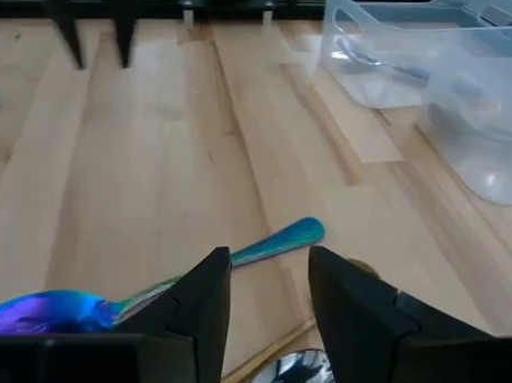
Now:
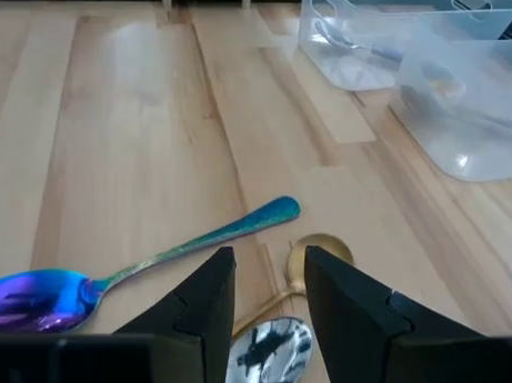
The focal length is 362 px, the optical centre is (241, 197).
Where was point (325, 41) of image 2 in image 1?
[348, 58]
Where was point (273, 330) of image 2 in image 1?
[299, 362]
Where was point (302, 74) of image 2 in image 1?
[324, 92]
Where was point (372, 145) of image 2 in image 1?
[399, 165]
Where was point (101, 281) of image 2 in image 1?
[116, 304]
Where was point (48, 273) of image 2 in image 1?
[60, 295]
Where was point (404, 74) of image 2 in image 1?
[432, 92]
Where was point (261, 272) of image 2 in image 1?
[284, 298]
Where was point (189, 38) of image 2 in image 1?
[210, 54]
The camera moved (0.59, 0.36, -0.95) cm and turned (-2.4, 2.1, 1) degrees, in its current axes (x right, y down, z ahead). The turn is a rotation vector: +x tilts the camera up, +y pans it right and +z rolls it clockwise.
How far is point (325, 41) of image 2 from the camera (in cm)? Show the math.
In image 1: (348, 58)
Lens distortion: small
Corrected for the turn = (348, 58) rotated by (2.4, -2.1, -1) degrees = (333, 40)
Shift in x = 333 − 325 = 8 px, too small to triangulate
Depth ≈ 40.2 cm
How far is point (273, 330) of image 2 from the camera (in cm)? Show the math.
In image 1: (299, 362)
Lens distortion: small
Corrected for the turn = (299, 362) rotated by (2.4, -2.1, -1) degrees = (287, 342)
Shift in x = 287 − 273 = 14 px
Pixels from centre = 287 − 241 = 46 px
Depth = (focal length × move right − pixels from centre × move ahead) ÷ shift = (362 × 0.59 − 46 × (-0.95)) ÷ 14 = (213.58 − (-43.7)) ÷ 14 = 257.28 ÷ 14 = 18.4 cm
